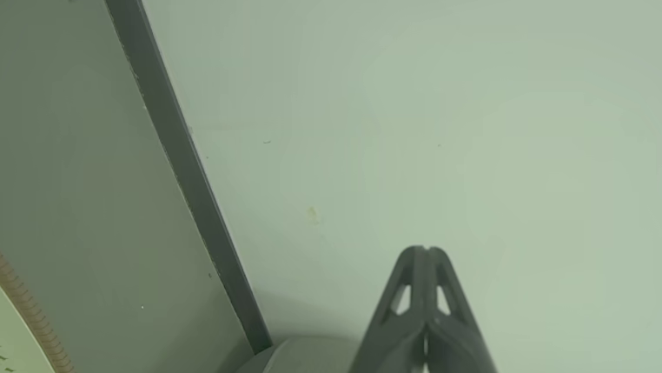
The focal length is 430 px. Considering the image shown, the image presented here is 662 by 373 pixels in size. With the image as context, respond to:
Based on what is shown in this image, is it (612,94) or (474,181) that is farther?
(474,181)

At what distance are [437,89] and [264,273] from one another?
1.521 ft

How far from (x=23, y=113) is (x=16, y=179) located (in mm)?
78

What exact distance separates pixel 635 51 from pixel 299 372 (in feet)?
2.320

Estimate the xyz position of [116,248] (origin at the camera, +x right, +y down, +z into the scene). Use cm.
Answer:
(-29.9, 9.0, 65.3)

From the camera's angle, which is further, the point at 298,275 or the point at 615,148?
the point at 298,275

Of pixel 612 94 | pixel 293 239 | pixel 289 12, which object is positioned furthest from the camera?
pixel 293 239

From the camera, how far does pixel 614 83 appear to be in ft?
1.625

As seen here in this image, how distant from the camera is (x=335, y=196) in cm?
70.1

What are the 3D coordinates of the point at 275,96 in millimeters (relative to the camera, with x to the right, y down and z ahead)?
(-75, -129, 665)

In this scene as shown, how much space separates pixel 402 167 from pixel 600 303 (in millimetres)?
404

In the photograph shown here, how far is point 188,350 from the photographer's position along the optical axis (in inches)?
29.71

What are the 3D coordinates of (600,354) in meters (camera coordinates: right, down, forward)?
(0.482, 0.298, 0.645)

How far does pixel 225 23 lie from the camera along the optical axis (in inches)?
25.37

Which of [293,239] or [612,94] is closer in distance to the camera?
[612,94]

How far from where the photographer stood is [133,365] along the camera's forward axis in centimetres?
64.8

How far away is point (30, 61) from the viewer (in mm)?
572

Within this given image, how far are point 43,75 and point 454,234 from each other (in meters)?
0.581

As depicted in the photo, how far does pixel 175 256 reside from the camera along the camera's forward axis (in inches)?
29.82

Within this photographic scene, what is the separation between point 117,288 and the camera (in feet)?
2.111

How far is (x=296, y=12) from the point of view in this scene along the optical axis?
60.7cm

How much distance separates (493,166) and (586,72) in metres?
0.173

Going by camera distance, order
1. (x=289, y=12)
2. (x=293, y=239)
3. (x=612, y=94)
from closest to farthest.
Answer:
(x=612, y=94) < (x=289, y=12) < (x=293, y=239)
